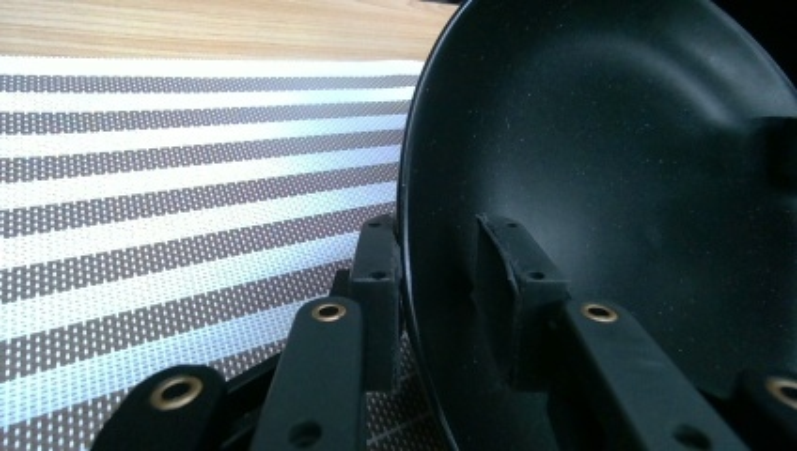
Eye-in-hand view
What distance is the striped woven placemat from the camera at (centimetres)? 13.9 cm.
